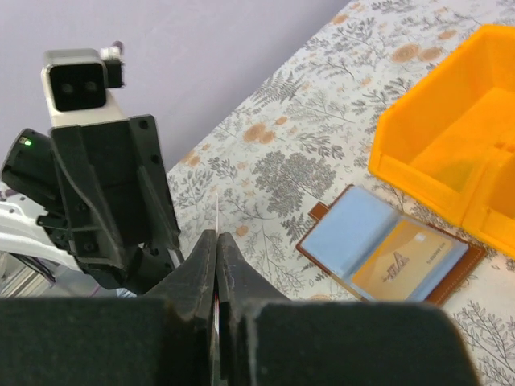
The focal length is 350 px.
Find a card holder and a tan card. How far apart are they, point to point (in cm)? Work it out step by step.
Card holder: at (371, 235), depth ≈ 36.5 cm
Tan card: at (414, 248), depth ≈ 33.3 cm
Difference in the image plane ≈ 2.9 cm
Depth difference = 36.5 - 33.3 = 3.2 cm
Distance = sqrt(difference in the image plane^2 + depth difference^2) = sqrt(2.9^2 + 3.2^2) = 4.3 cm
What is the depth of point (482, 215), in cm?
28.2
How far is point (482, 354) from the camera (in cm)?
26.8
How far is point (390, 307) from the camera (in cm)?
3.3
